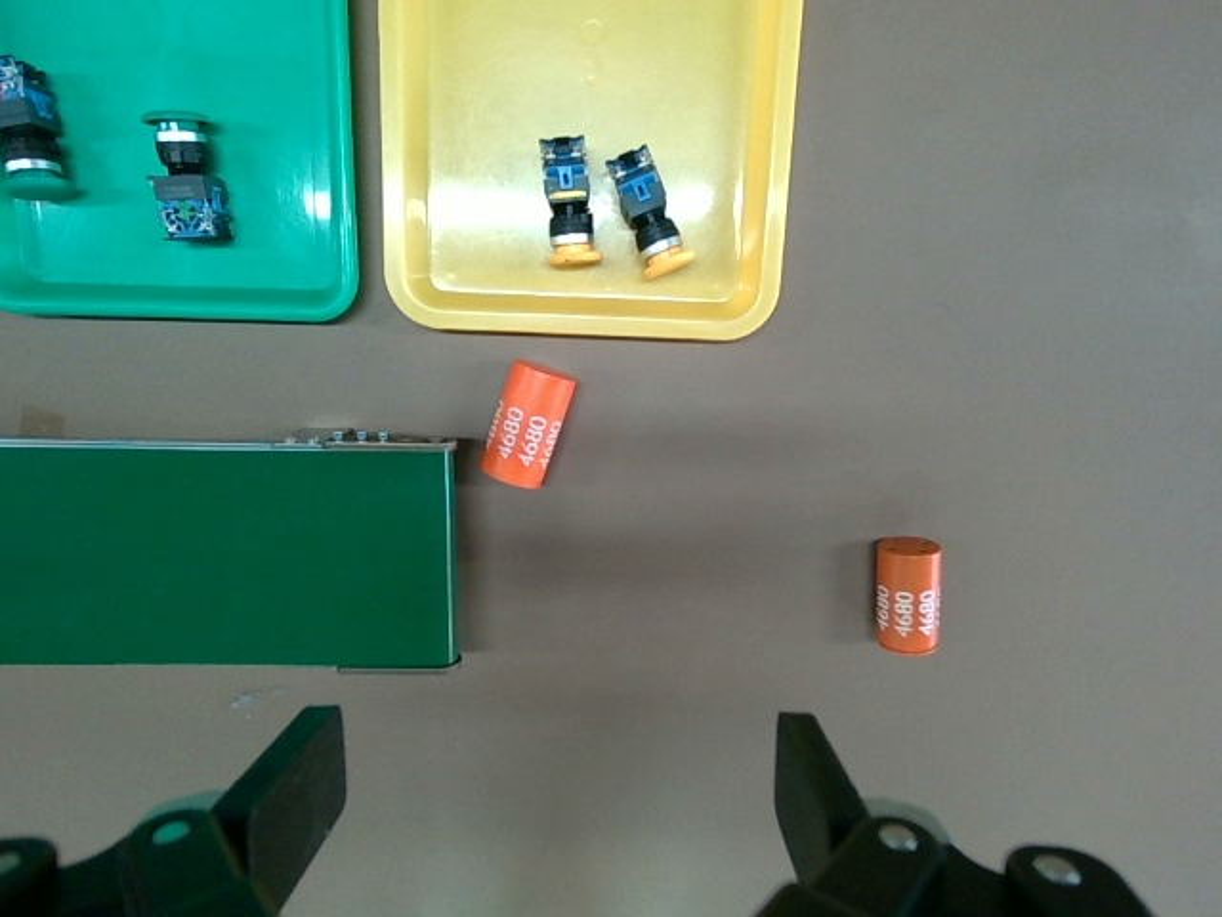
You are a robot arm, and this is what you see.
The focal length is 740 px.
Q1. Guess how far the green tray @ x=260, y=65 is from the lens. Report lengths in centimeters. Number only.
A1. 48.3

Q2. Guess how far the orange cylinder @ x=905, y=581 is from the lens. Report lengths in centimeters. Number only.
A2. 54.2

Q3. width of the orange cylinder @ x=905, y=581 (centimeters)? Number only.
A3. 4.6

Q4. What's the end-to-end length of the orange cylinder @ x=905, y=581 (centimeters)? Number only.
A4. 8.7

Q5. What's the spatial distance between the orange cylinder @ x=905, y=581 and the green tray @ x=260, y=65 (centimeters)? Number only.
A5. 57.1

